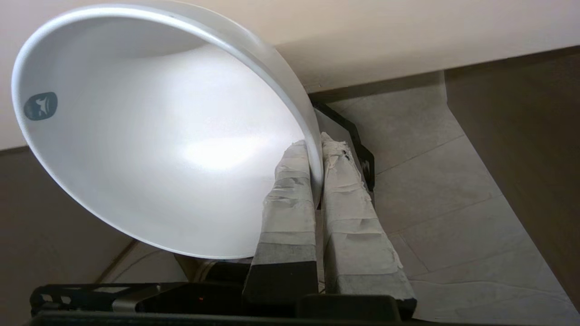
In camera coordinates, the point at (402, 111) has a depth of 1112 mm.
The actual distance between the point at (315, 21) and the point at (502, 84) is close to 436 mm.
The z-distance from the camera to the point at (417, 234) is 1403 mm.
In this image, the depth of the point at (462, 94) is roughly 765 mm.
